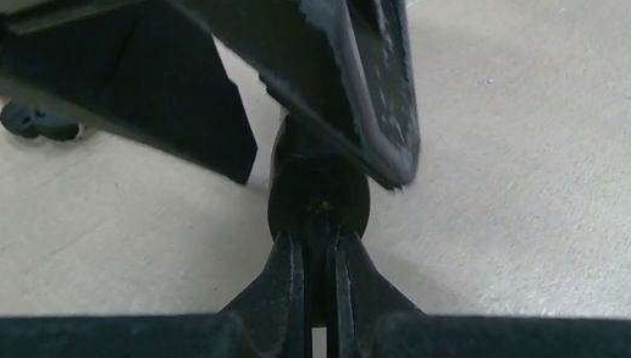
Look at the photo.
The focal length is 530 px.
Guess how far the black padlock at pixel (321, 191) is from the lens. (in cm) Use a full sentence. The black padlock at pixel (321, 191) has a depth from the camera of 13.9 cm.
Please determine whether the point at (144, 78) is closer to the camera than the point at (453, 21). yes
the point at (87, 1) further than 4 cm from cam yes
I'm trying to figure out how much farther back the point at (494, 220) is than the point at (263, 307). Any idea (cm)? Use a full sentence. The distance from the camera to the point at (494, 220) exceeds that to the point at (263, 307) by 9.3 cm.
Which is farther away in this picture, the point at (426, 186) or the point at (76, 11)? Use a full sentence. Of the point at (426, 186) and the point at (76, 11), the more remote from the camera is the point at (426, 186).
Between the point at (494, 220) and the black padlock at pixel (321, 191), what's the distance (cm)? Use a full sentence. The actual distance between the point at (494, 220) and the black padlock at pixel (321, 191) is close to 7.5 cm.
